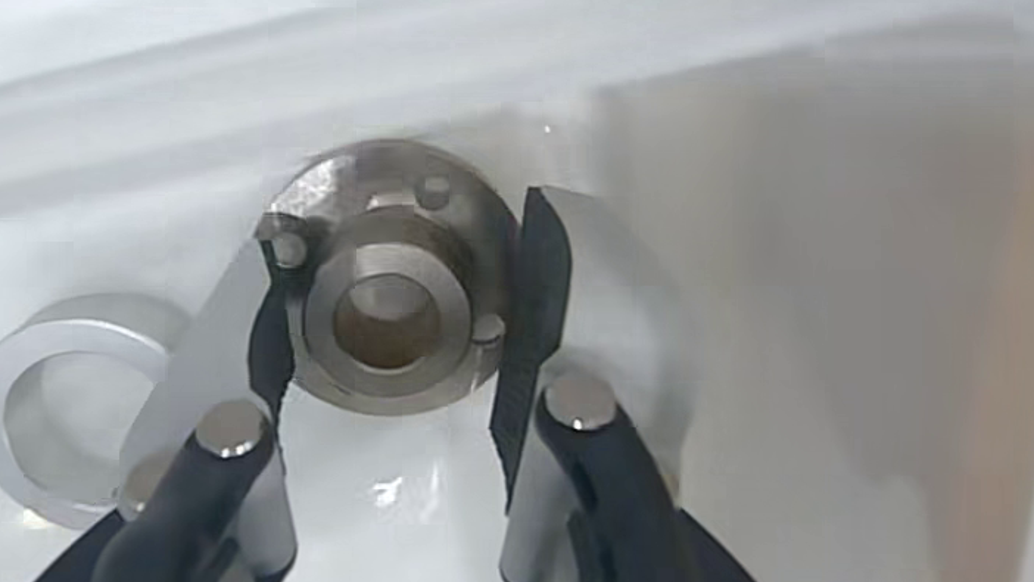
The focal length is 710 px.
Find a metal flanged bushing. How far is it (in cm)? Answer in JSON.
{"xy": [405, 239], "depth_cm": 11.7}
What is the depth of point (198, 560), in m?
0.072
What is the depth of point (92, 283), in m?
0.148
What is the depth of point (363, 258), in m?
0.117
